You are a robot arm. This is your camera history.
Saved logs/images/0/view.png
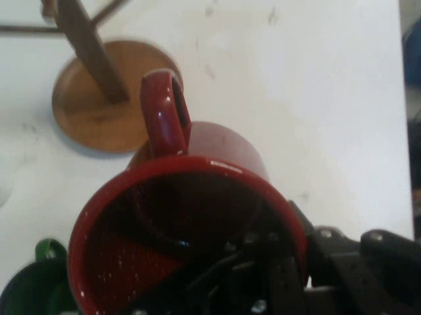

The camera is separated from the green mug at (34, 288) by 14.2 in.
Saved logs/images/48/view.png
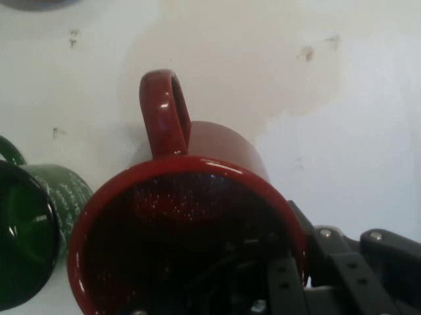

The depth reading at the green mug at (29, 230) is 12.5 in.
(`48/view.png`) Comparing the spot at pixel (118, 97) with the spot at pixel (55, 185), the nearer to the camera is the spot at pixel (55, 185).
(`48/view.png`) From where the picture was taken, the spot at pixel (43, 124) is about 12.5 in away.
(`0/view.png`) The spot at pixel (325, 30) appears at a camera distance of 19.4 in.
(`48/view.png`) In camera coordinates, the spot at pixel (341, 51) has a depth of 11.5 in.
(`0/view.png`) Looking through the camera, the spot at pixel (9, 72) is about 19.7 in away.
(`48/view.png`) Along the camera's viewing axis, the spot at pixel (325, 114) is 11.6 in out.
